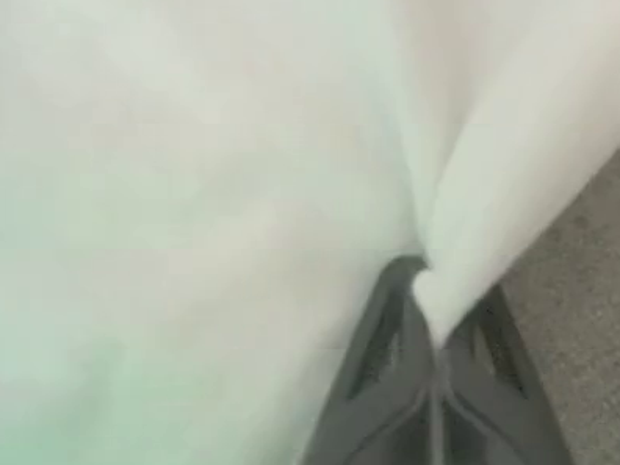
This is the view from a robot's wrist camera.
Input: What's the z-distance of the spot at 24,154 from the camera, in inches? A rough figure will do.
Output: 4 in
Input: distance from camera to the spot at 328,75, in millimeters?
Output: 112 mm
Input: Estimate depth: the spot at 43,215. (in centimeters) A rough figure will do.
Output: 11 cm
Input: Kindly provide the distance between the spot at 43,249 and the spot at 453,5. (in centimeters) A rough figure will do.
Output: 7 cm
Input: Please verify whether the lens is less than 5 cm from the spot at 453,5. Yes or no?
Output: no
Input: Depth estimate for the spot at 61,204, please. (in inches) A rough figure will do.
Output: 4 in
